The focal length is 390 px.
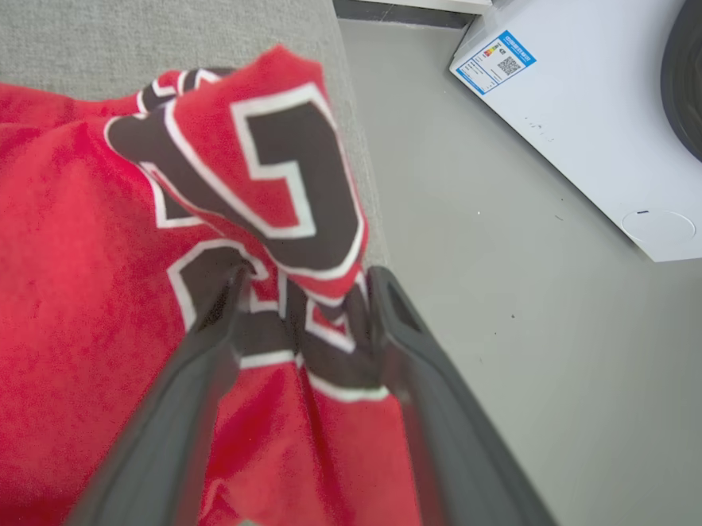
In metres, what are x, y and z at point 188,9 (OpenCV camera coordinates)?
(-0.067, -0.105, 0.149)

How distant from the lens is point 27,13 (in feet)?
0.38

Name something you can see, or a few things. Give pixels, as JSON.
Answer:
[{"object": "grey floor", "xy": [513, 353]}, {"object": "white washing machine", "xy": [591, 132]}, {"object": "small blue-edged label", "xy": [494, 62]}]

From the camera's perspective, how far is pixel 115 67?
130 millimetres

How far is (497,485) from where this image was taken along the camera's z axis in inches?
2.38

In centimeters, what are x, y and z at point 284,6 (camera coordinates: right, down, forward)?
(-3.1, -12.2, 17.7)

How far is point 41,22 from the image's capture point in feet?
0.39

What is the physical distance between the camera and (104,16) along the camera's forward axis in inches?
5.14

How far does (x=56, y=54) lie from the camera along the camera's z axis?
0.12 metres

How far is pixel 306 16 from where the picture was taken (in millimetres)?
183

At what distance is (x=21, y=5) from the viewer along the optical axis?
4.55 inches
